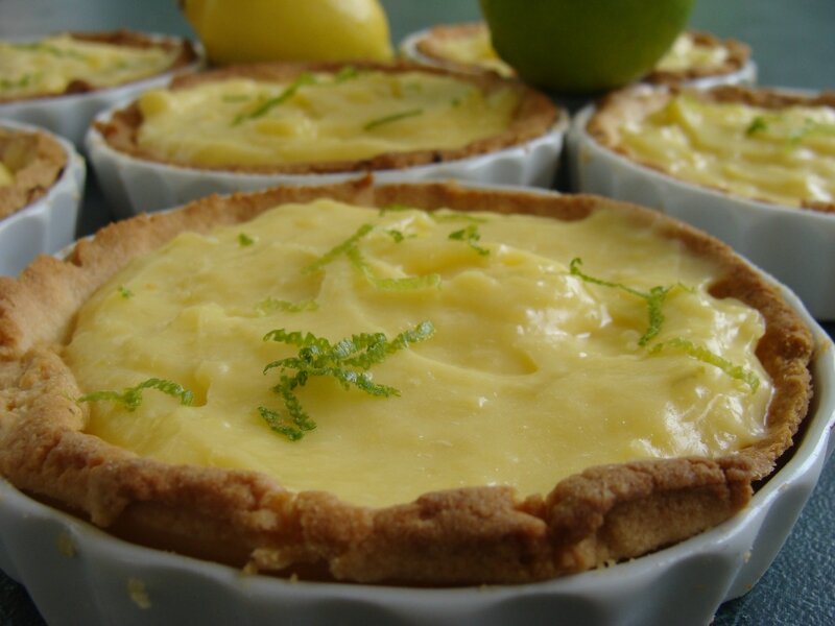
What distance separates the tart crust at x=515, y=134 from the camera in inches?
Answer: It's about 13.0 inches away.
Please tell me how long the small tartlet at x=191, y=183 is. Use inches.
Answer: Best guess, 4.3 inches.
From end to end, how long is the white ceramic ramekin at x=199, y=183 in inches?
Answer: Roughly 4.2 inches at its longest.
